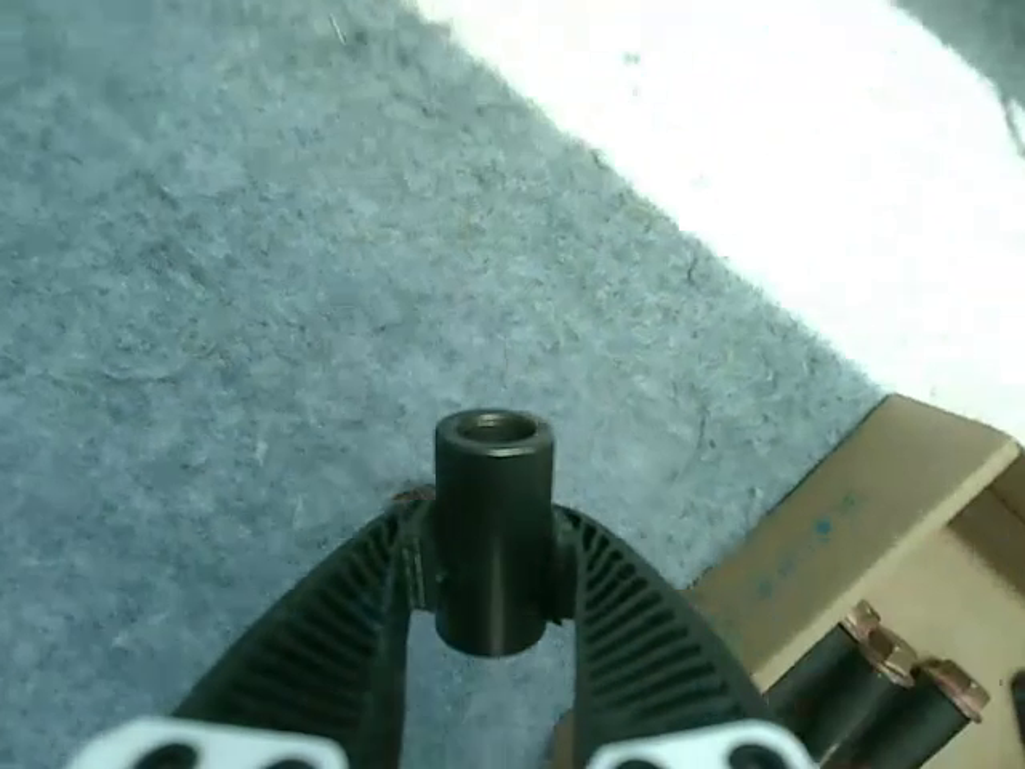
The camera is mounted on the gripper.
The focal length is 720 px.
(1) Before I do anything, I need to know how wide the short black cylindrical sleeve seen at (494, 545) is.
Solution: 0.018 m
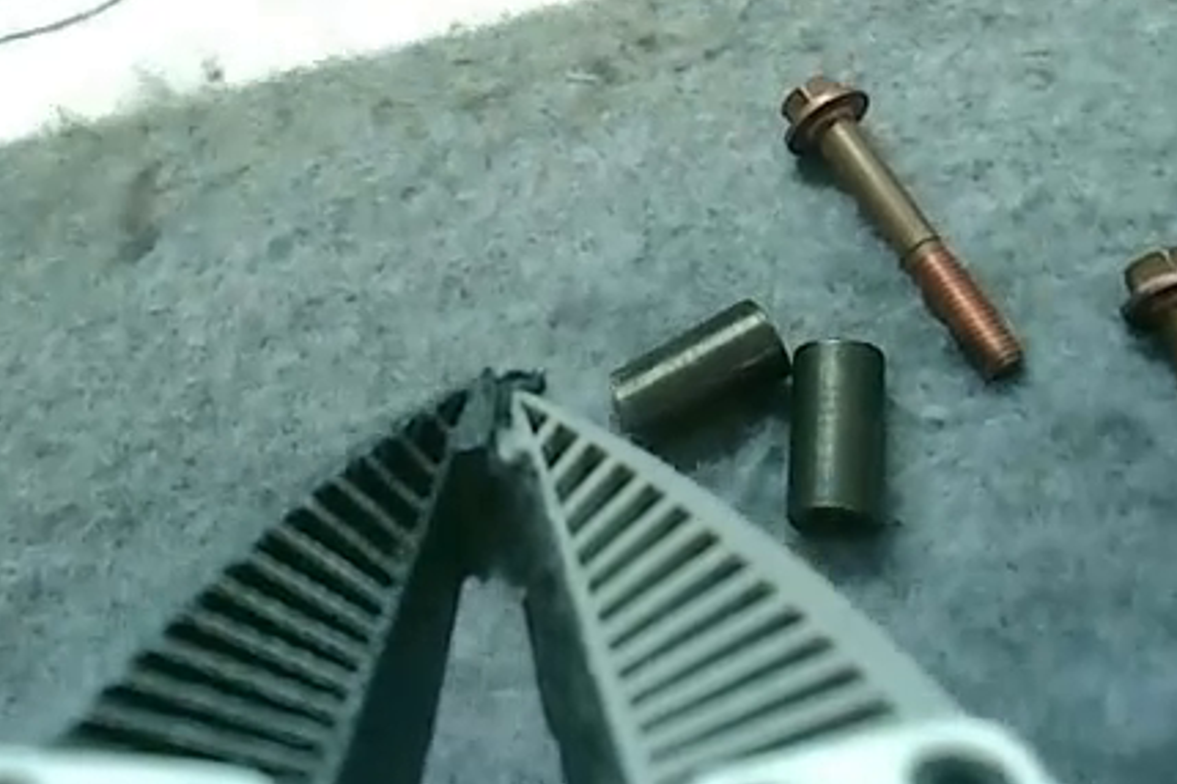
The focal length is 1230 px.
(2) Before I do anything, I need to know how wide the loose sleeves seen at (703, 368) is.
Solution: 0.017 m
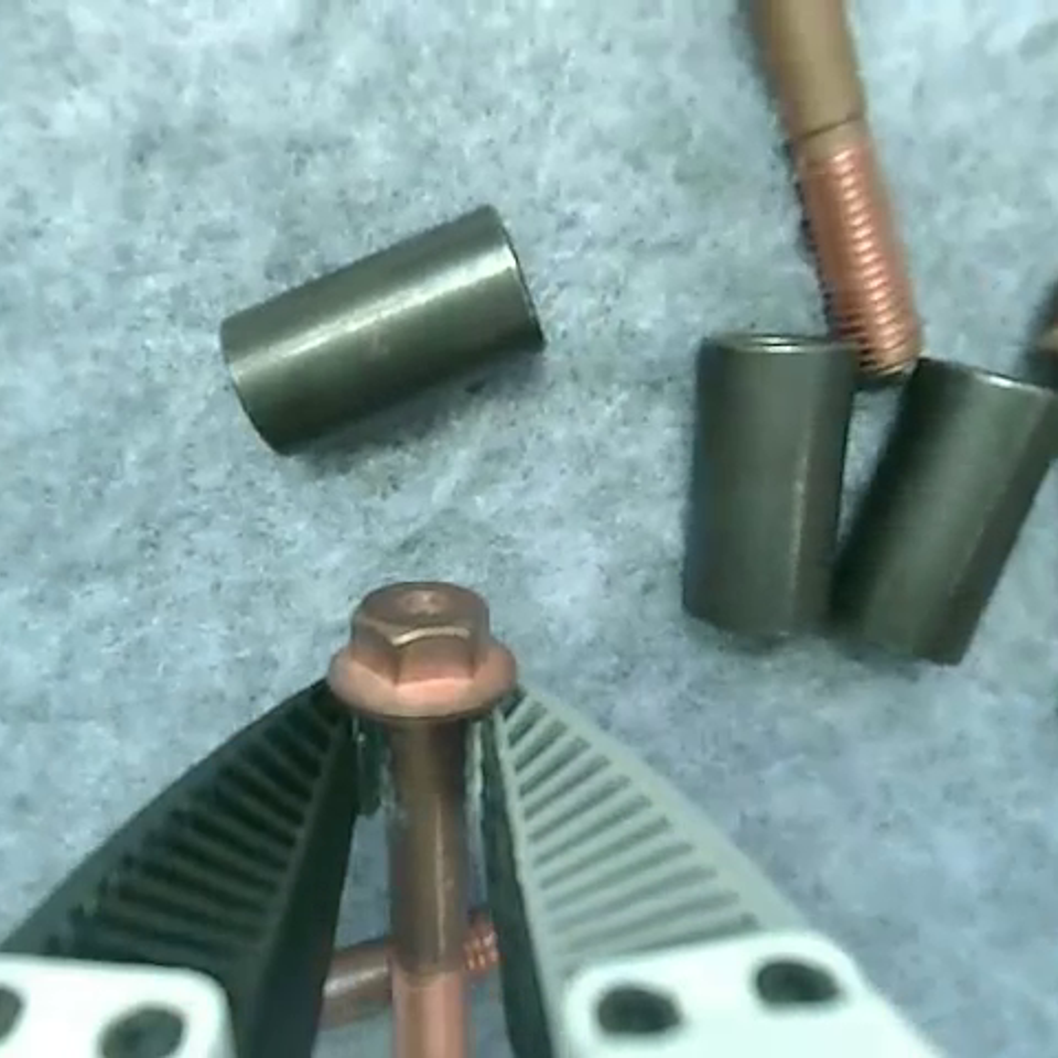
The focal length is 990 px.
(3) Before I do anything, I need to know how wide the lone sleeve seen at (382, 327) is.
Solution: 0.016 m
